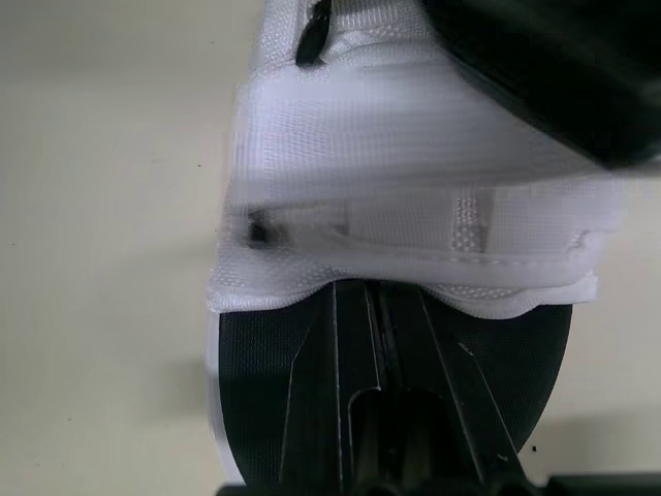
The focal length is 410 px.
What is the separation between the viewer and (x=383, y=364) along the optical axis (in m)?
0.065

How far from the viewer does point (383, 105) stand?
3.07 inches

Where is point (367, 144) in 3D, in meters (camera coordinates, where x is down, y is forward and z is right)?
(-0.020, 0.077, 0.007)

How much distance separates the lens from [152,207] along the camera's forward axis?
11.8 centimetres

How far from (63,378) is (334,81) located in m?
0.098

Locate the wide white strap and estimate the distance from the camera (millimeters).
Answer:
(412,226), 81 millimeters

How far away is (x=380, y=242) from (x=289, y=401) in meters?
0.036

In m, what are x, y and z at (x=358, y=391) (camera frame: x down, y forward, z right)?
(0.021, 0.060, 0.004)

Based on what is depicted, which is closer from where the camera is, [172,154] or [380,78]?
[380,78]

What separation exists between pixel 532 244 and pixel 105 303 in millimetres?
106

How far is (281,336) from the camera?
9.5 cm

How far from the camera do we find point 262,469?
92 mm

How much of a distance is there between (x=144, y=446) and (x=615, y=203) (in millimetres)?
122

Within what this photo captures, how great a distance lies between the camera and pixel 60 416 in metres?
0.098

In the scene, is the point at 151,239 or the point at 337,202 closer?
the point at 337,202

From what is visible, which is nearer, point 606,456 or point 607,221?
point 607,221

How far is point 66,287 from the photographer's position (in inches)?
4.24

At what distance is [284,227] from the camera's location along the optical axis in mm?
86
